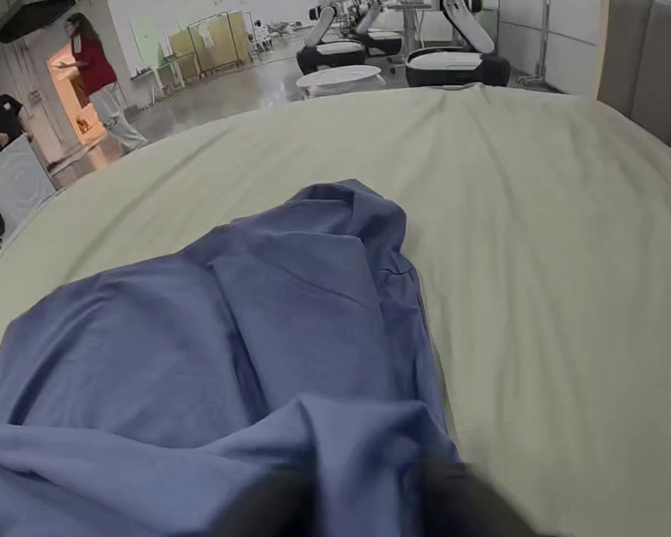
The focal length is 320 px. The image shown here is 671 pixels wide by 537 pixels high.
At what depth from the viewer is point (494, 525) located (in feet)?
0.17

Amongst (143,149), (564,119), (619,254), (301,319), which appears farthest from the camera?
(143,149)

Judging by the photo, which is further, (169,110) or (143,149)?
(169,110)

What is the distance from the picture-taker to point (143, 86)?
5202 mm

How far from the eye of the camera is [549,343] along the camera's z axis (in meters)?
0.18

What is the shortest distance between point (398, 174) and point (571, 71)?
2.74 metres

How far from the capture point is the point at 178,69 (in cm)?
563.7

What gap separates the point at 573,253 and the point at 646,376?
13.0cm

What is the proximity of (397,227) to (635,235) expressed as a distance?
0.873ft

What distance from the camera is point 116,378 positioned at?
227 millimetres

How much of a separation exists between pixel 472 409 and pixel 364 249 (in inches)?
4.76

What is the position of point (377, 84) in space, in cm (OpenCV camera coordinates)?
(12.3, -62.6, 97.9)

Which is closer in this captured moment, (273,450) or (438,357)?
(273,450)

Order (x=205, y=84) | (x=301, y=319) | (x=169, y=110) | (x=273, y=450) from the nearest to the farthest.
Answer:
(x=273, y=450) → (x=301, y=319) → (x=169, y=110) → (x=205, y=84)

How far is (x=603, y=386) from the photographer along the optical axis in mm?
151

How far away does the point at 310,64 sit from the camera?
2982mm

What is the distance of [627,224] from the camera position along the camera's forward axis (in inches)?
9.93

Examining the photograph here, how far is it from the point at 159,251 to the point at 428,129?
1.396ft

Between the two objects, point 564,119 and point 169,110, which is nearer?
point 564,119

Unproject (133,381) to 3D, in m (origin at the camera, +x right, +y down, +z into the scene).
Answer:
(-0.169, 0.085, 0.221)

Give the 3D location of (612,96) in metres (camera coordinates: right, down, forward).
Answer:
(0.685, -0.492, 0.550)

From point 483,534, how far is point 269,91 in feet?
12.70

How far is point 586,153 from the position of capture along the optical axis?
37.7 centimetres
